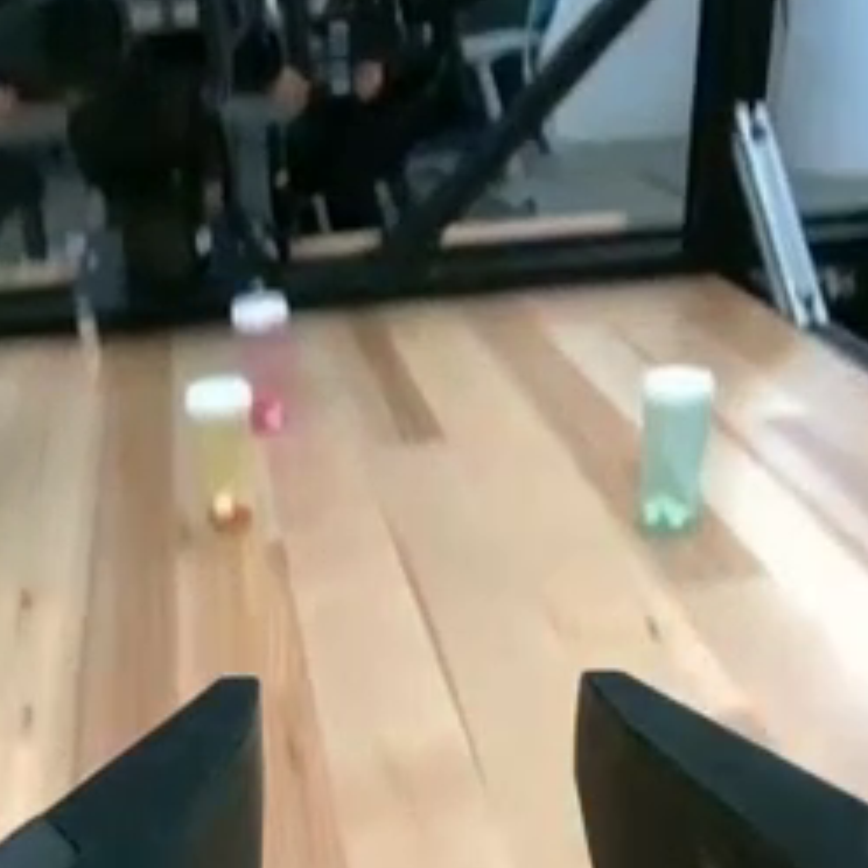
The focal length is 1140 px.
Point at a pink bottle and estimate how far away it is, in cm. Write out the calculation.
Pixel: (260, 306)
Opposite edges: (258, 292), (269, 431)
Span in the image = sqrt((269 - 258)**2 + (431 - 292)**2) = 139 px
Real span ~ 6.9 cm
Distance from the camera = focal length * real span / span in the image = 1140 * 6.9 / 139 = 56.6 cm
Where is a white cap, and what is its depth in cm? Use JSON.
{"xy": [222, 397], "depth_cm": 45.5}
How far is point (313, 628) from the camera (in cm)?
40.9
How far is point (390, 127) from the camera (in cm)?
246.3
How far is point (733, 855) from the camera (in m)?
0.073
